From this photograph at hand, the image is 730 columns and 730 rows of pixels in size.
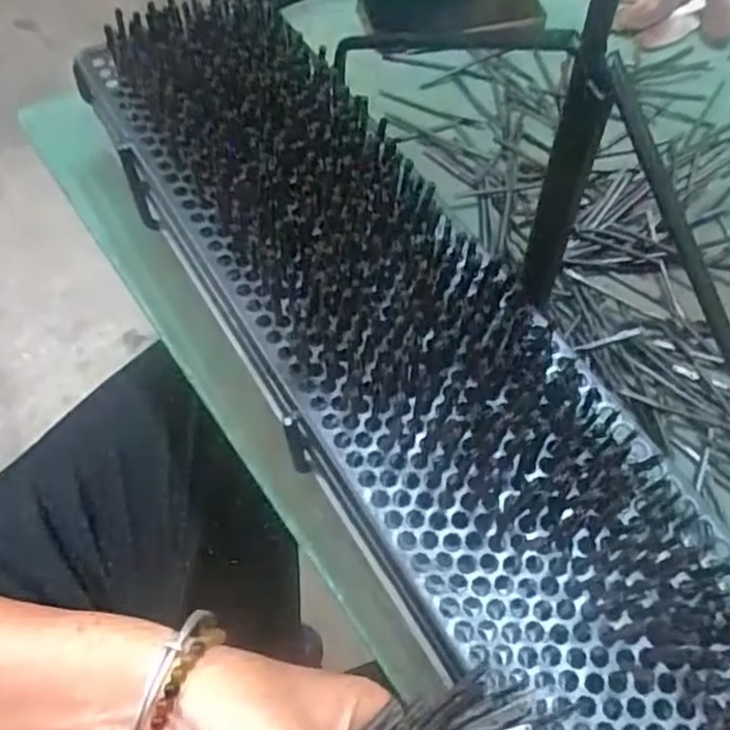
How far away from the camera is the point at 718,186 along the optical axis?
54.3cm

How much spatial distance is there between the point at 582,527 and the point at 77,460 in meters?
0.358

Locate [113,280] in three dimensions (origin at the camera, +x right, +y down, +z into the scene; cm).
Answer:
(-43.6, -14.6, 126.0)

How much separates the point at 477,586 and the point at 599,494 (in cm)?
7.4

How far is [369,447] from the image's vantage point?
1.114ft

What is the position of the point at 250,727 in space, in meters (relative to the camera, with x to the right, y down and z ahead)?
(-0.040, 0.129, 0.245)

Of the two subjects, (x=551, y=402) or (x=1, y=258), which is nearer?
(x=551, y=402)

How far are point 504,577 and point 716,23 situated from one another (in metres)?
0.592

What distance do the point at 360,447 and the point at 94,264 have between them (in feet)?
3.516

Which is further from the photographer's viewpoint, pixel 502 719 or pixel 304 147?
pixel 304 147

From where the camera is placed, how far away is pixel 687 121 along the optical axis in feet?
1.909

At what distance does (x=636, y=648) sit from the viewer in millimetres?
288

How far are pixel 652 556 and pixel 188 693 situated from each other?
8.12 inches

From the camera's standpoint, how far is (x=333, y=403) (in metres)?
0.352

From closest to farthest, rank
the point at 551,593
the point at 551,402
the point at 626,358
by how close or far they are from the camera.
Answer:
the point at 551,593, the point at 551,402, the point at 626,358

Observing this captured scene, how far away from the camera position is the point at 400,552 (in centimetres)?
31.3

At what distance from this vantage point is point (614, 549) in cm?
31.0

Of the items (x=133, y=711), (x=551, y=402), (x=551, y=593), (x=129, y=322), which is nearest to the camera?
(x=133, y=711)

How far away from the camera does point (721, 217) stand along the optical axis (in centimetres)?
52.6

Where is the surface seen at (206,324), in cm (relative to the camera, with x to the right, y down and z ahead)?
(-10.2, -2.6, 46.7)

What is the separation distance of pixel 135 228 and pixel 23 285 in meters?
0.866

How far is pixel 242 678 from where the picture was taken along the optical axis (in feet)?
0.851

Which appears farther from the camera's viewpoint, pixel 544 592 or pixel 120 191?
pixel 120 191
